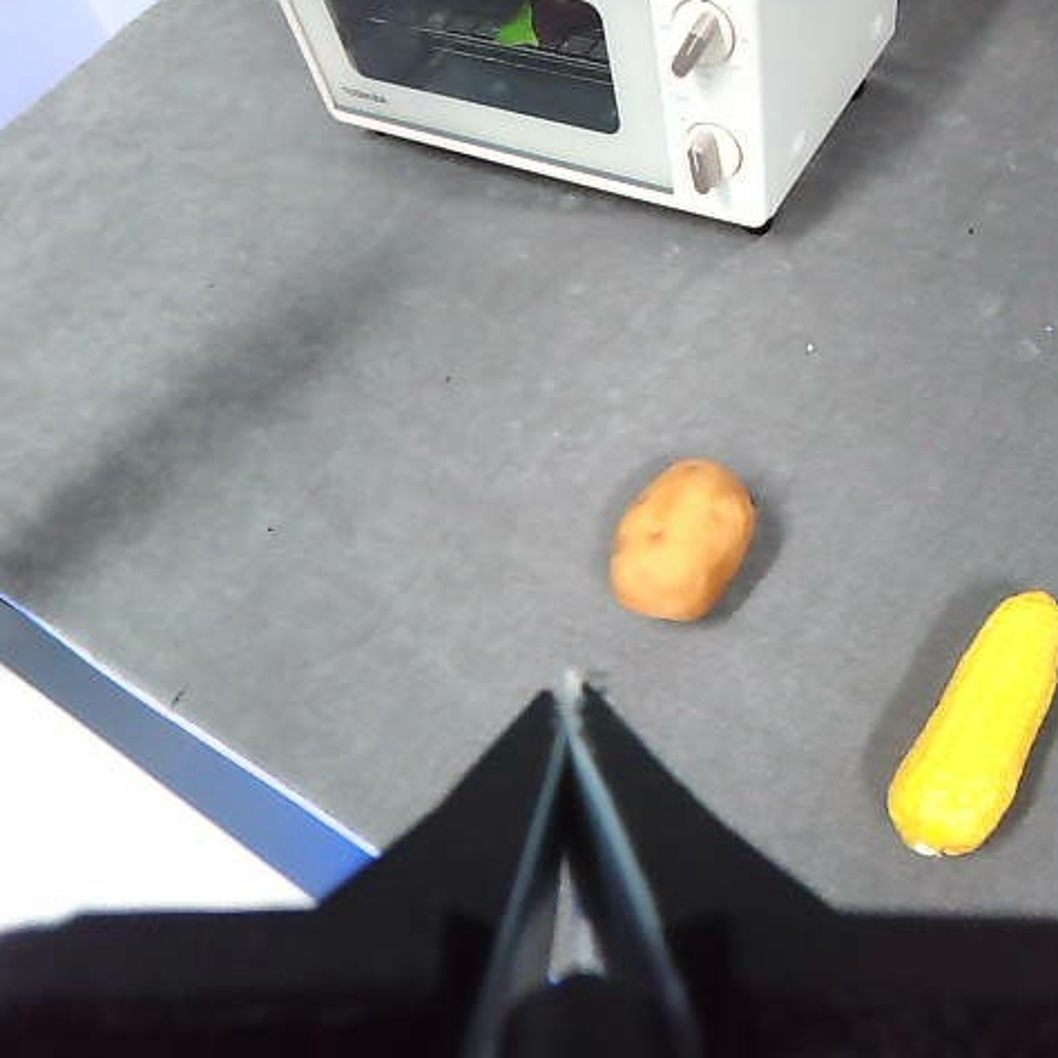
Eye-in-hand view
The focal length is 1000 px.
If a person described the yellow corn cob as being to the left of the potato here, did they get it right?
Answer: No.
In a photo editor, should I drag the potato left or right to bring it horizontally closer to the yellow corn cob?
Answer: Right.
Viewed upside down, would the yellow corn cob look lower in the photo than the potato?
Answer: No.
